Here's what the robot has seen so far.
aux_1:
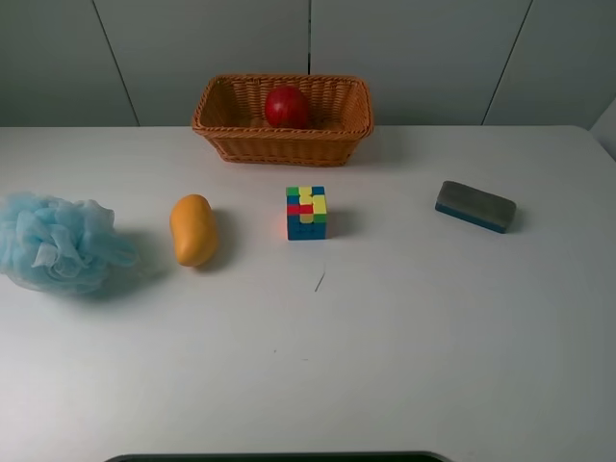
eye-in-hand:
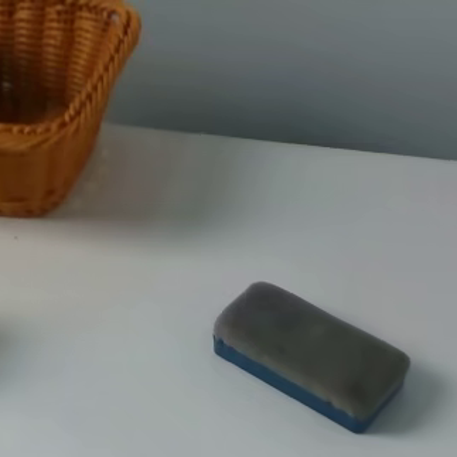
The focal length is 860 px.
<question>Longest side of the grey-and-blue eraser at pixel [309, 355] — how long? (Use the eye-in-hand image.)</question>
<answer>11cm</answer>
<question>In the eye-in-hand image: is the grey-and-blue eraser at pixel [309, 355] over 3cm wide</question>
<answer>Yep</answer>
